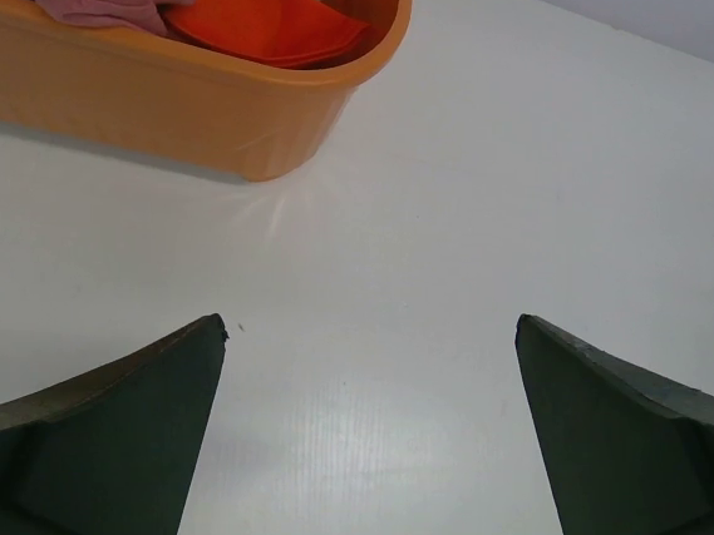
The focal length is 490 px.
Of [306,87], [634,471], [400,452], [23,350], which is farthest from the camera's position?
[400,452]

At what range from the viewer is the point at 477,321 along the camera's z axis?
424 mm

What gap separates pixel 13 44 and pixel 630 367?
0.298 metres

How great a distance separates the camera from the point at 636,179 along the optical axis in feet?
1.743

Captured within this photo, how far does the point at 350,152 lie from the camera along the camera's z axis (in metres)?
0.437

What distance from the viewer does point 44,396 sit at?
3.49 inches

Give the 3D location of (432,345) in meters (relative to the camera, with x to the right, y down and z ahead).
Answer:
(0.063, 0.064, 0.406)

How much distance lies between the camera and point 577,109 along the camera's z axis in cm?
53.6

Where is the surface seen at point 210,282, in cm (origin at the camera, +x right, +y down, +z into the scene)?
(-10.9, 1.1, 37.0)

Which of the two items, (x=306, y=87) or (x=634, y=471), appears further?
(x=306, y=87)

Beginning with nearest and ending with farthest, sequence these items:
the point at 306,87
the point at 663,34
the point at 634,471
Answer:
the point at 634,471, the point at 306,87, the point at 663,34

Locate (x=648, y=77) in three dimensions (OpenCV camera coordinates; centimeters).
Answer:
(35.9, -23.5, 59.0)

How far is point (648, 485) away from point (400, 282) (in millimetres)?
338

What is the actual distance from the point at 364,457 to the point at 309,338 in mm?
98

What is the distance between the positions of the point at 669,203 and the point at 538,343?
514 millimetres

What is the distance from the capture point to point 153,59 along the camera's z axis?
0.236 meters

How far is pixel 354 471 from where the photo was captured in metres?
0.360

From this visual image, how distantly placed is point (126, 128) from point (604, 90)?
1.667ft

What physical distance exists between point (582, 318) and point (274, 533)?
325mm

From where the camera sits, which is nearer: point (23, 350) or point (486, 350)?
point (23, 350)

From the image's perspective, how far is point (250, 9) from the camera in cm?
30.8

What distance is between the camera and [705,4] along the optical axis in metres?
0.574

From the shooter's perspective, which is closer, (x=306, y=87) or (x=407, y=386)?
(x=306, y=87)
